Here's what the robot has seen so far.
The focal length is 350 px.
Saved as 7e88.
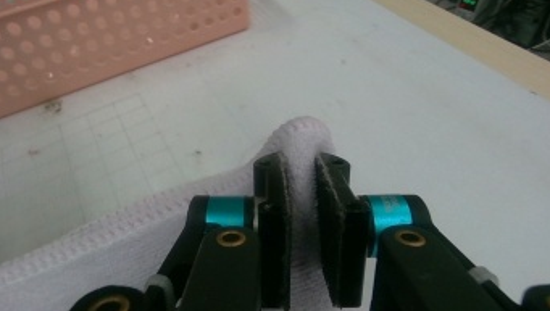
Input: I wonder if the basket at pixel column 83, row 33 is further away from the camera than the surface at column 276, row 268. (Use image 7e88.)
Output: yes
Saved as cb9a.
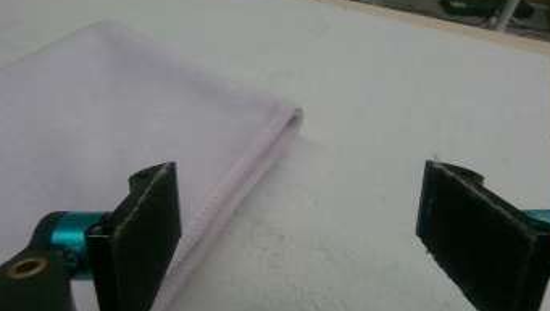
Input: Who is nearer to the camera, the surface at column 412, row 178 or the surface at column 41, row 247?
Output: the surface at column 41, row 247
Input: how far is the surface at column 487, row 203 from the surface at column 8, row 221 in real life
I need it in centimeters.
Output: 21.2 centimetres
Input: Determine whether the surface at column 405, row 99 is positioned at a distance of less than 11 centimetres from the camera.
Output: no
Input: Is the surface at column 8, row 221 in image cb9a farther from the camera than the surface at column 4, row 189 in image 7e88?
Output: no
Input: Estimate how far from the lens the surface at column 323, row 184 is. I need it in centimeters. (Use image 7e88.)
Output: 9.6 centimetres
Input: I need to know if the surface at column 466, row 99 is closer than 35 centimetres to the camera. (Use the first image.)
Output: yes
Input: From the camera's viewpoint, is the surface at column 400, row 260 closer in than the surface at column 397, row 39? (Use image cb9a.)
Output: yes
